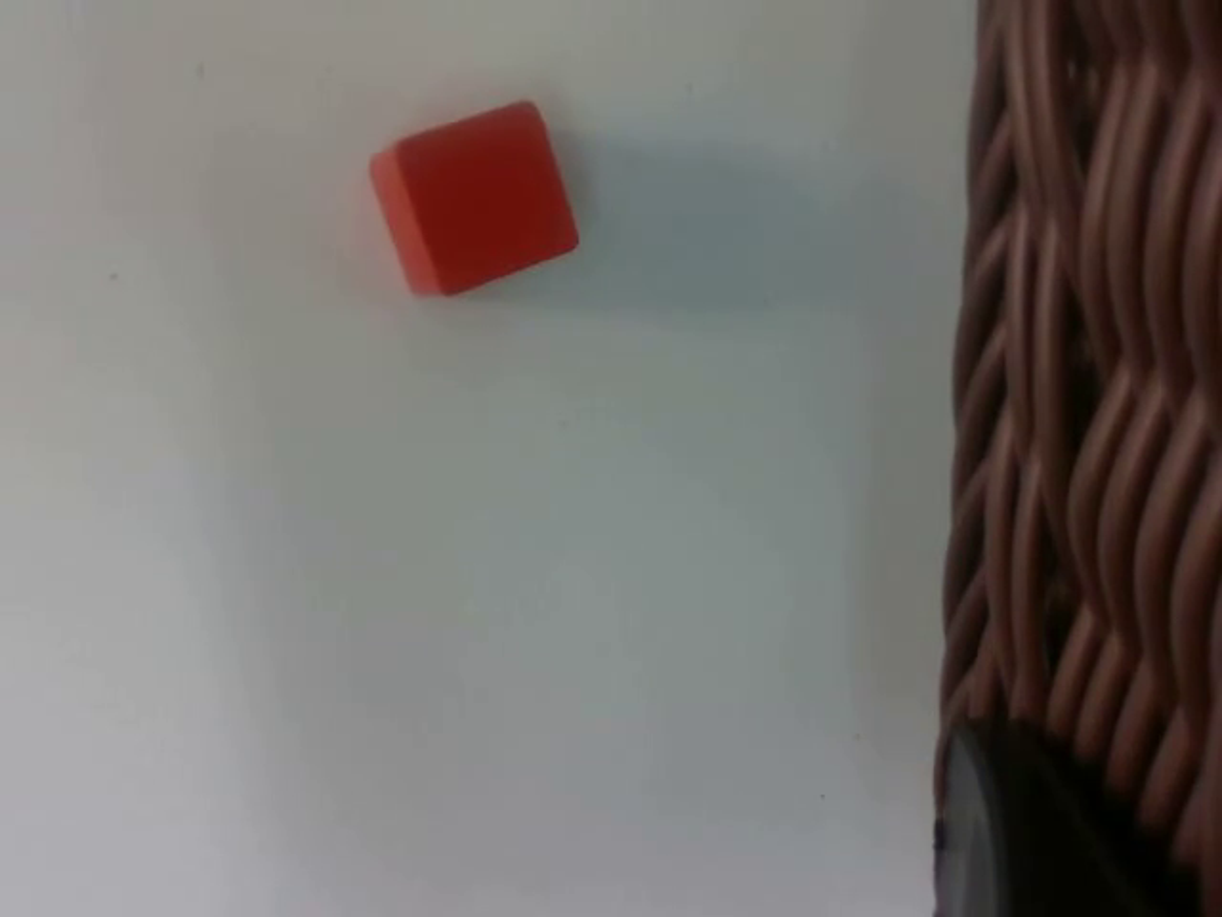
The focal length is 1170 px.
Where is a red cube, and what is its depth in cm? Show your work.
Location: (474, 197)
Edges: (389, 229), (561, 172)
Size in pixels = √((561 - 389)² + (229 - 172)²) = 181 px
Actual size ≈ 3.7 cm
Distance from the camera = focal length × actual size / size in pixels = 1170 × 3.7 / 181 = 23.9 cm
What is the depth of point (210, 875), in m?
0.25
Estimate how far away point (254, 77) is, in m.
0.23
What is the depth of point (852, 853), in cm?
31.0
